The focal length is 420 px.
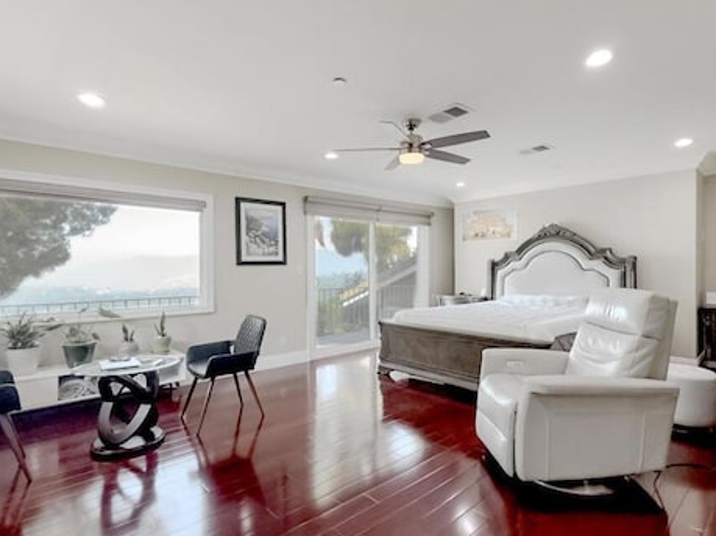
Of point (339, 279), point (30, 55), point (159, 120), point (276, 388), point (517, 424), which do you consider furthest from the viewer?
point (339, 279)

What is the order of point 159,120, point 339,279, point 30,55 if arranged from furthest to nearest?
point 339,279, point 159,120, point 30,55

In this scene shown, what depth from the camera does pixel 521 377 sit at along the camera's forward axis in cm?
276

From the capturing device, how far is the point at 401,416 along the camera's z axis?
3.49 metres

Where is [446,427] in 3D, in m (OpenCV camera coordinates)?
(0.70, 1.24, 3.22)

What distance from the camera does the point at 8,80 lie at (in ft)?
9.60

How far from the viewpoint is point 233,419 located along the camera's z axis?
355 cm

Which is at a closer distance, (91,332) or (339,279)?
(91,332)

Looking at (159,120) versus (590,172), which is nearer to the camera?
(159,120)

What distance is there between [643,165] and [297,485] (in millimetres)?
5226

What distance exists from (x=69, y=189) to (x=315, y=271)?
2888 mm

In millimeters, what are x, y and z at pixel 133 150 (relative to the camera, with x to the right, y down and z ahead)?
(-2267, -1198, 4424)

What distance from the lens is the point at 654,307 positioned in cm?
230

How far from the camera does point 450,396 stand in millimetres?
4003

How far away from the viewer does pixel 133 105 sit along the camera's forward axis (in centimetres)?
334

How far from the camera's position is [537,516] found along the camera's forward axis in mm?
2021

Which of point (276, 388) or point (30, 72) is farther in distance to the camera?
point (276, 388)

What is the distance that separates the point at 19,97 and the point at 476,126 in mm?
3550

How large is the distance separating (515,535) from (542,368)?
1217 millimetres

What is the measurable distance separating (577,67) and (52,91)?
3.56 metres

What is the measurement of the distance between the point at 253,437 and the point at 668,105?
4.06m

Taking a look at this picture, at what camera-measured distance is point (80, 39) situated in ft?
7.83

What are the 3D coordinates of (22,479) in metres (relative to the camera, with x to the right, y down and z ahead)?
(-2.00, 1.27, 2.65)
